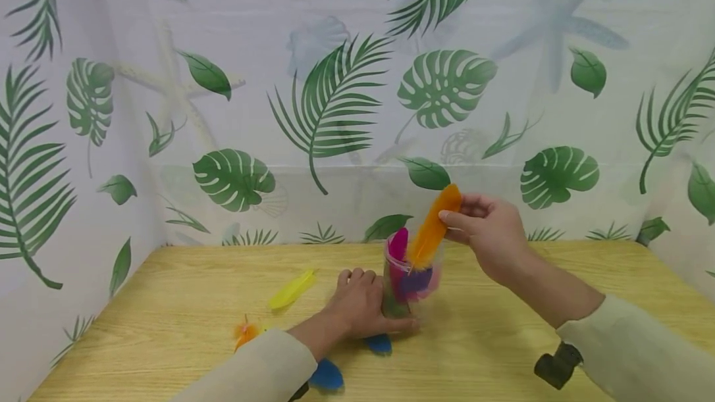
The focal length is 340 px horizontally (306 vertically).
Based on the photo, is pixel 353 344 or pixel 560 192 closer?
pixel 353 344

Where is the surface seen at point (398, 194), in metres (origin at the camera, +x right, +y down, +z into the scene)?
(0.077, -0.013, 0.632)

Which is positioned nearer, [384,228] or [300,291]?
[300,291]

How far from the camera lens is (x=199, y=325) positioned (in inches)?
21.64

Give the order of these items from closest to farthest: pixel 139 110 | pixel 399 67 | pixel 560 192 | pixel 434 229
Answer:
pixel 434 229, pixel 399 67, pixel 139 110, pixel 560 192

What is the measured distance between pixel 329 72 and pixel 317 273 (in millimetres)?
386

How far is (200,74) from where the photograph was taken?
0.519 m

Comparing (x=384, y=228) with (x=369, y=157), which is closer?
(x=369, y=157)

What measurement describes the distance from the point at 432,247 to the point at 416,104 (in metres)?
0.258

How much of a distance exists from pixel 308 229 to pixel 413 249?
1.057ft

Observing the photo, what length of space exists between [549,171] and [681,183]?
227 mm

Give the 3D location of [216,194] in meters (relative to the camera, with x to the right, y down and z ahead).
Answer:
(-0.267, -0.015, 0.651)

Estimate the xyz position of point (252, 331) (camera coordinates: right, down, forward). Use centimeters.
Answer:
(-15.9, 21.9, 53.1)

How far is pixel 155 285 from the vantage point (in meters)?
0.622

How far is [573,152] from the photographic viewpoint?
0.589 meters

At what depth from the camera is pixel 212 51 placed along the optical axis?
0.501 meters

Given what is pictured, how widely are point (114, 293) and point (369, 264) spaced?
1.457 ft

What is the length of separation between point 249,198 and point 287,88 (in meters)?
0.250

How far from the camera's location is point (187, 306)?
1.912 ft

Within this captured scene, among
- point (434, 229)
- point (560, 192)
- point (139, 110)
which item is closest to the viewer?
point (434, 229)

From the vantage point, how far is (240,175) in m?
0.624

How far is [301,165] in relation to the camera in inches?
23.62

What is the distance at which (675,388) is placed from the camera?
257 mm
